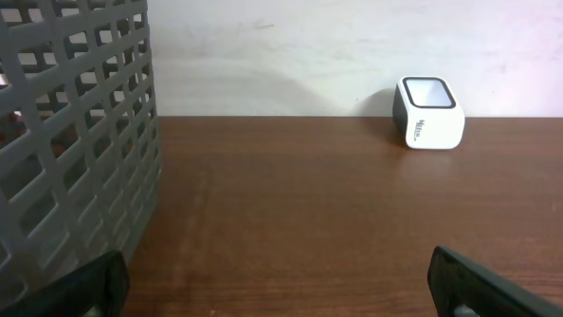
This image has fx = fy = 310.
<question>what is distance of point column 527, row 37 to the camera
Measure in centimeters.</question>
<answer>54.8 centimeters</answer>
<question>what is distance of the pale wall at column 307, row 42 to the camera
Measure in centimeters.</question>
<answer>56.2 centimeters</answer>
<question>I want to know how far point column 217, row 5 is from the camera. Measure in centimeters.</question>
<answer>53.3 centimeters</answer>
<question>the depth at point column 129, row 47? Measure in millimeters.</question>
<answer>276 millimeters</answer>
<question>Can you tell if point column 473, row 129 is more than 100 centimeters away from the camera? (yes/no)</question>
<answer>No</answer>
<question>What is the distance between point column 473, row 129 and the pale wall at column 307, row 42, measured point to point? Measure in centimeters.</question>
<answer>35.0 centimeters</answer>
